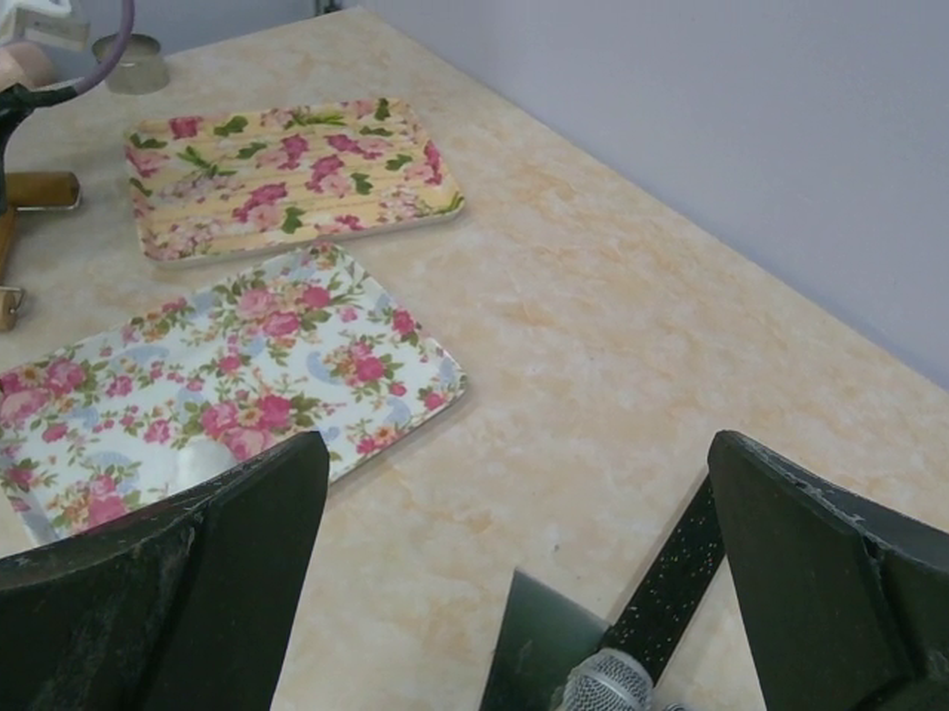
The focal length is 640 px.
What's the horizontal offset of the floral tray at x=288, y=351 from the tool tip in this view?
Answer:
left: 0.195 m
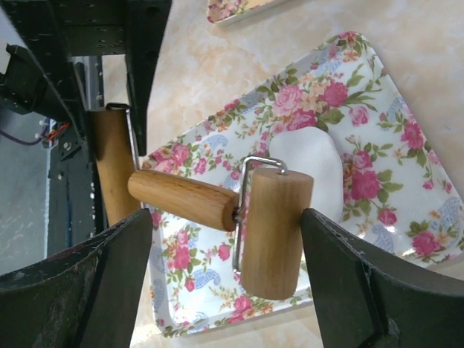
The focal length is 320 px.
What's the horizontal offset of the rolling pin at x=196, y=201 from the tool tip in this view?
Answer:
left: 0.018 m
